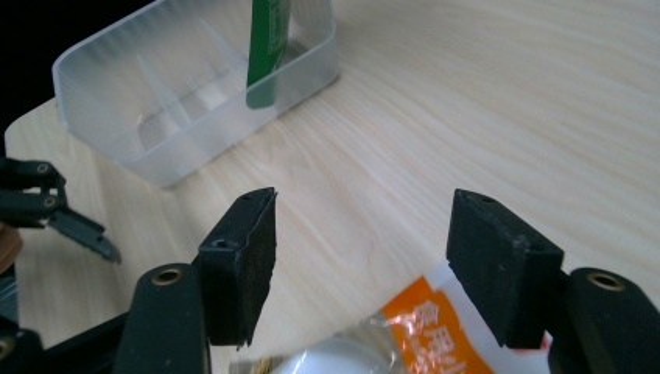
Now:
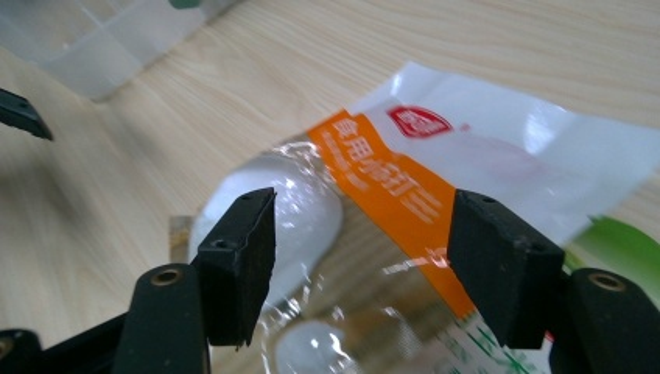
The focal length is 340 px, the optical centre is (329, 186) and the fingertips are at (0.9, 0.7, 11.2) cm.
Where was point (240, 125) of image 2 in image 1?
[306, 255]
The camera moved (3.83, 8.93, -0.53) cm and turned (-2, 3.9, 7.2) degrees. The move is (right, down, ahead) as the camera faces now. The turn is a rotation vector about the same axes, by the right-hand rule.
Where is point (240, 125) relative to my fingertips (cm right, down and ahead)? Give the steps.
Match in image 1: (306, 255)
Lens distortion: small
Corrected for the turn = (306, 255) rotated by (2, -3.9, -7.2) degrees = (291, 247)
Disparity in y = 247 − 125 = 122 px
Pixels from centre = 247 − 186 = 61 px
Depth = (focal length × move down − pixels from centre × move ahead) / disparity = (340 × 8.93 − 61 × (-0.53)) / 122 = (3036.2 − (-32.33)) / 122 = 3068.53 / 122 = 25.2 cm
Right of the camera = (x − centre x) × depth / focal length = (240 − 329) × 25.2 / 340 = -6.6 cm
Down from the camera = (y − centre y) × depth / focal length = (125 − 186) × 25.2 / 340 = -4.5 cm
Offset = (right, down, depth) − fingertips = (-6.6, -4.5, 25.2) − (0.9, 0.7, 11.2) = (-7.5, -5.2, 14.0) cm
Is that point where the fingertips would close? no
